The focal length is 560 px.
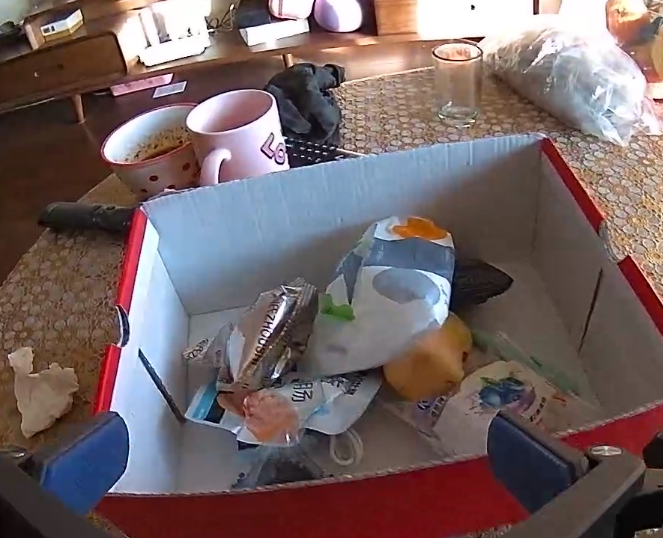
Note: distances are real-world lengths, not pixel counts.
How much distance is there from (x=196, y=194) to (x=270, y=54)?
1.554 meters

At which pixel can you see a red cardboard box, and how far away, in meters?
(285, 514), 0.224 meters

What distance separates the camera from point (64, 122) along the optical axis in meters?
2.013

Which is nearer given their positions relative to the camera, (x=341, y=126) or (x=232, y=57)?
(x=341, y=126)

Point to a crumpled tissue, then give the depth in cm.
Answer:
[42,398], 36.4 cm

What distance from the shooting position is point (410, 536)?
10.62 inches

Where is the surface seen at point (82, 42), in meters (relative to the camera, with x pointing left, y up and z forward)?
(0.849, 0.787, 1.684)

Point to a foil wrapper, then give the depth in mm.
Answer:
[274, 334], 331 mm

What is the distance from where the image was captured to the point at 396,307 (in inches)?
11.55

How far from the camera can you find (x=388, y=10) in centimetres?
162.4

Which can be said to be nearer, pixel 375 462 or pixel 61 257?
pixel 375 462

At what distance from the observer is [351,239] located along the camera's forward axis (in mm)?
397

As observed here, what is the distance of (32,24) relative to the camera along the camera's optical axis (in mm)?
1638

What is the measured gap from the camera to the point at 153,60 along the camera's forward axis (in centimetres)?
182.7

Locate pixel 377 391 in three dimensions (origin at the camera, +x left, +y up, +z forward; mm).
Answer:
(-29, -75, 337)

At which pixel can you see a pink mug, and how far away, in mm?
[240, 144], 461 mm

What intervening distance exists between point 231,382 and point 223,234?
0.110 meters

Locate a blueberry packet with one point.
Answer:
(503, 402)

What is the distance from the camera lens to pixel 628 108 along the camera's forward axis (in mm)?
513

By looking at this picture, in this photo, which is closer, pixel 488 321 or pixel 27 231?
pixel 488 321

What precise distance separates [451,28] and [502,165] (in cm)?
148.3

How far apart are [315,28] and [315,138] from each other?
1355mm

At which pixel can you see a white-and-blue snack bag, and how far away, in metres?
(390,301), 0.296 metres
